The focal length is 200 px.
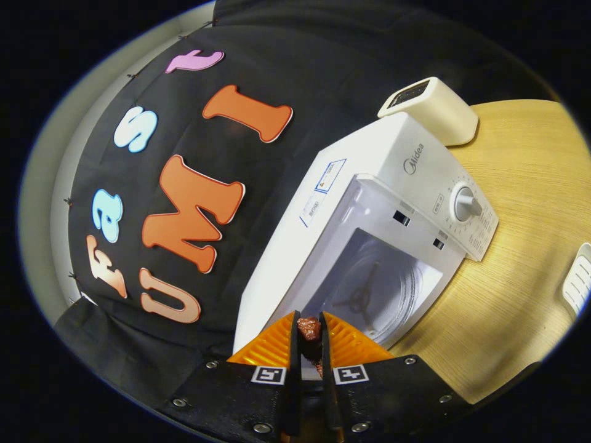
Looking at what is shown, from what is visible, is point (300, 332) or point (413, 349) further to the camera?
point (413, 349)

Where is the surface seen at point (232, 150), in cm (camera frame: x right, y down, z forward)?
(-20.8, -26.2, 57.7)

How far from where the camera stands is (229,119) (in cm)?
55.3

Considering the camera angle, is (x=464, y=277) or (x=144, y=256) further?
(x=144, y=256)

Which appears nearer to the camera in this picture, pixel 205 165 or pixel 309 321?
pixel 309 321

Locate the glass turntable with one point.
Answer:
[382,293]

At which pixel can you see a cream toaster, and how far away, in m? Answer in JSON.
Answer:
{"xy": [431, 111], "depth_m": 0.254}

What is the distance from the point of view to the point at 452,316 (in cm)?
18.5

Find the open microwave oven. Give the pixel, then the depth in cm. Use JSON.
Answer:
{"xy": [379, 203], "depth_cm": 17.0}

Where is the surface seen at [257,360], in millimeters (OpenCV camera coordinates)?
(-20, 75, 69)

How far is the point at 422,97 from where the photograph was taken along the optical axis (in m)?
0.24

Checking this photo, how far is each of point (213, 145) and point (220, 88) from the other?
0.27 m

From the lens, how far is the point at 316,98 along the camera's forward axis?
0.57 m

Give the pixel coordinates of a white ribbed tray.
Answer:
[580,286]

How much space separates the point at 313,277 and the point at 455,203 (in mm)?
166

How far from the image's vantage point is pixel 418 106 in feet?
0.86

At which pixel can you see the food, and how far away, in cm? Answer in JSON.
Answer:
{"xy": [309, 329], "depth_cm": 10.4}

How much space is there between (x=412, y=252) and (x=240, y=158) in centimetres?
57.2

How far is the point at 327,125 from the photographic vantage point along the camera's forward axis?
1.983 feet

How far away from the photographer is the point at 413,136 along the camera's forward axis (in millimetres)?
128

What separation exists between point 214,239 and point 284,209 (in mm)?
263

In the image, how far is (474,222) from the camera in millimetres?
155
